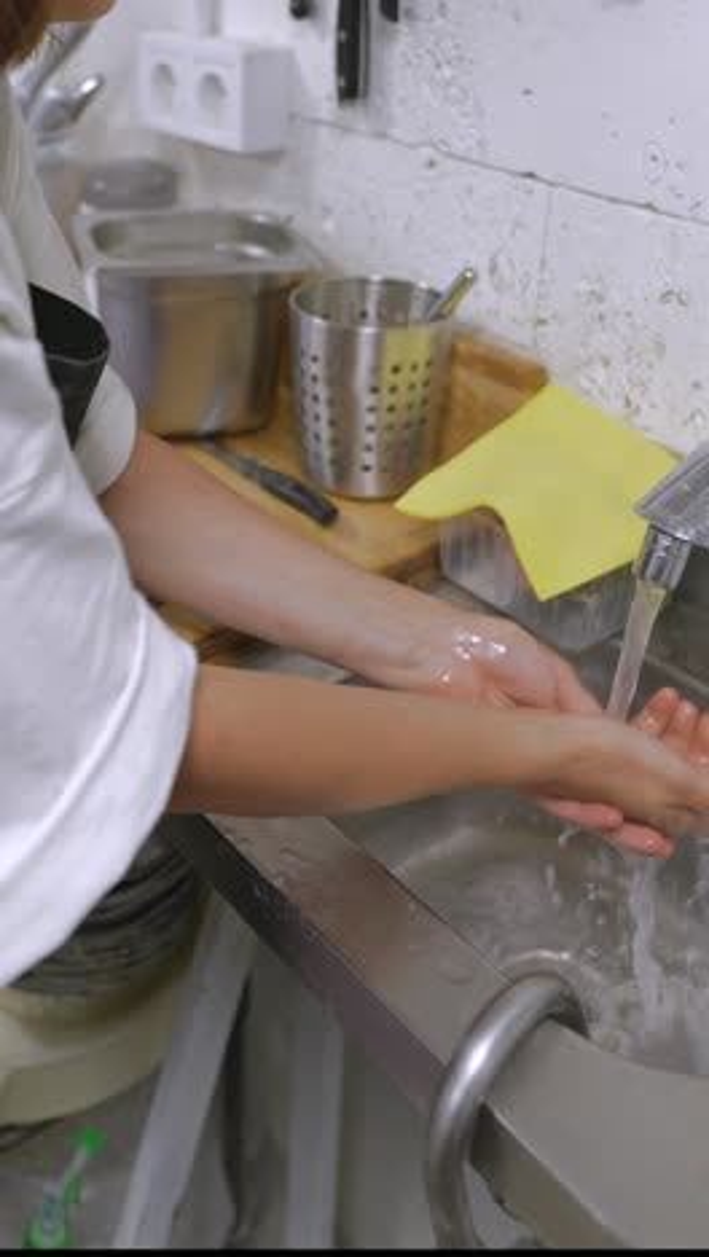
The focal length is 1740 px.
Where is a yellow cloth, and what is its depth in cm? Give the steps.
Location: (551, 487)
Endpoints: (414, 484), (651, 487)
Apparent size = √((651 − 414)² + (487 − 484)²) = 237 px
True size ≈ 13.9 cm
Distance = focal length × true size / apparent size = 1740 × 13.9 / 237 = 102.1 cm
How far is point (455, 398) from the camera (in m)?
1.12
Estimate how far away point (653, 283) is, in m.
1.00
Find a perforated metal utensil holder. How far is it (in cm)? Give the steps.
Location: (366, 382)
Endpoints: (363, 280), (371, 495)
Apparent size = √((371 − 363)² + (495 − 280)²) = 215 px
True size ≈ 13.3 cm
Distance = focal length × true size / apparent size = 1740 × 13.3 / 215 = 107.6 cm
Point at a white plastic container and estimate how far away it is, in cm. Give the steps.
Location: (514, 592)
Endpoints: (439, 533), (619, 629)
Apparent size = √((619 − 439)² + (629 − 533)²) = 204 px
True size ≈ 12.2 cm
Distance = focal length × true size / apparent size = 1740 × 12.2 / 204 = 104.1 cm
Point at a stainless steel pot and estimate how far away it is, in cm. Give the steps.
Location: (194, 310)
Endpoints: (157, 213), (243, 431)
Apparent size = √((243 − 157)² + (431 − 213)²) = 234 px
True size ≈ 15.1 cm
Distance = focal length × true size / apparent size = 1740 × 15.1 / 234 = 112.3 cm
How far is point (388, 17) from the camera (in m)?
1.08
